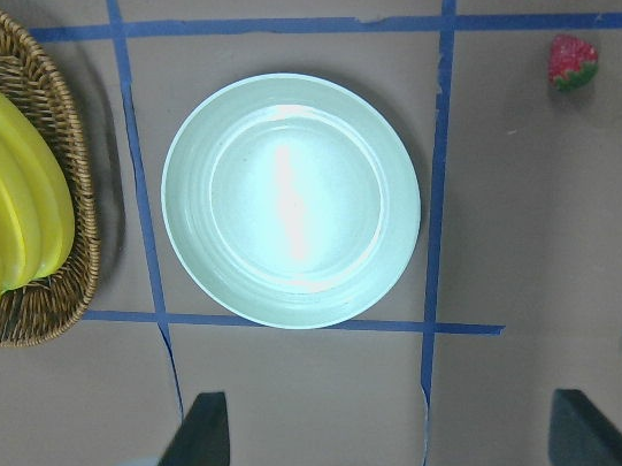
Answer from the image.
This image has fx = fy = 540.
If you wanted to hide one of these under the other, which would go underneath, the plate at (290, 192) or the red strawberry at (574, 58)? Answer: the red strawberry
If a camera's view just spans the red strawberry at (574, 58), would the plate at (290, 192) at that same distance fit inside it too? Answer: no
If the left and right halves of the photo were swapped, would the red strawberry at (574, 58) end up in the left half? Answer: yes
